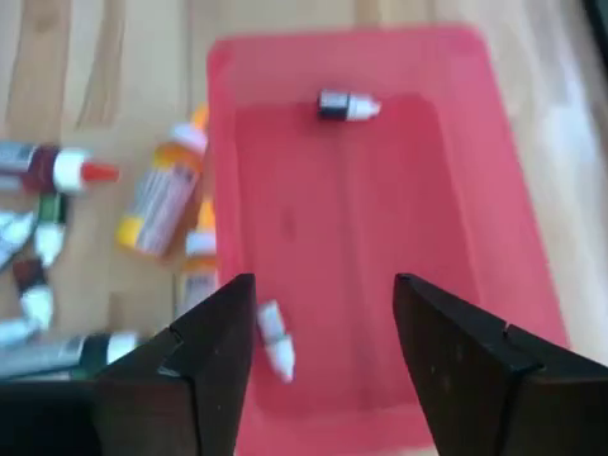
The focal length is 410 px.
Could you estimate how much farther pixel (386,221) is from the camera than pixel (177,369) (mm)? roughly 247 mm
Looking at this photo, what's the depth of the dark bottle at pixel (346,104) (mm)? roughly 311 mm
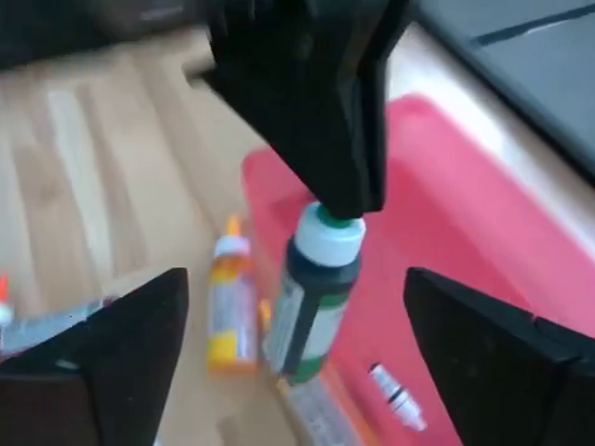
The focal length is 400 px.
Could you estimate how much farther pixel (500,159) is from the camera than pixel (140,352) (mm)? roughly 347 mm
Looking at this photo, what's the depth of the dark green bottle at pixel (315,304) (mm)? roughly 190 mm
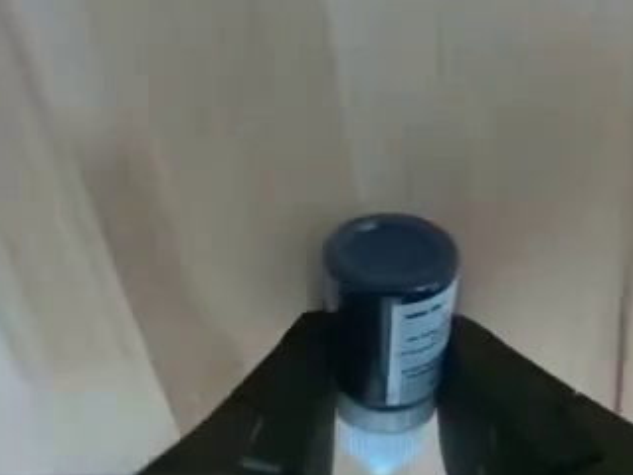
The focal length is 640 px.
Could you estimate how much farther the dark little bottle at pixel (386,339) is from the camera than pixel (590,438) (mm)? roughly 23 mm
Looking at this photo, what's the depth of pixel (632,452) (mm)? roughly 60 mm
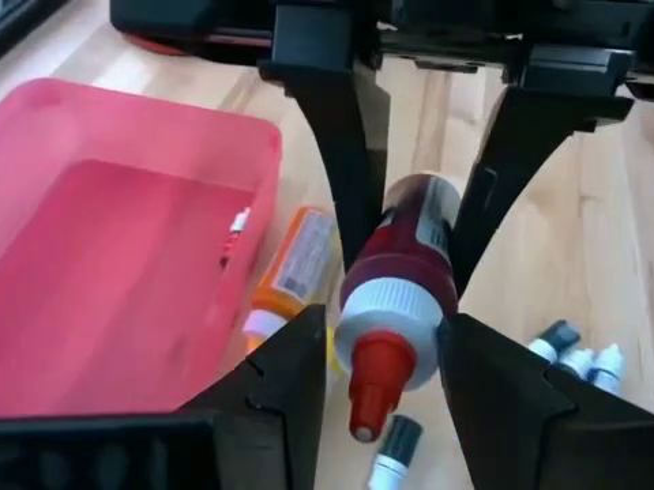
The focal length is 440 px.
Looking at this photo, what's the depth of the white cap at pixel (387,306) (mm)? roughly 103 mm
